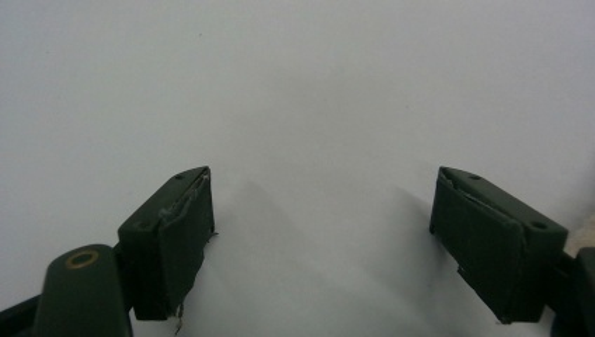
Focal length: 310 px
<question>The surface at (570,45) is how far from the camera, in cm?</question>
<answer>Estimated at 15.3 centimetres.</answer>
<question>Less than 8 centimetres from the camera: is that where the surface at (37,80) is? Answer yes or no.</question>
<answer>no</answer>
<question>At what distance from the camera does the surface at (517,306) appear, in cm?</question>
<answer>Roughly 6.3 centimetres.</answer>
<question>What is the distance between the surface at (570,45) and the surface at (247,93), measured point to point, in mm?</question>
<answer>Just about 163 millimetres.</answer>
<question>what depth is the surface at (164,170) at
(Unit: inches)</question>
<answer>Estimated at 4.6 inches.</answer>
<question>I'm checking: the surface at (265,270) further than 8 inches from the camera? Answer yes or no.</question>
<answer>no</answer>
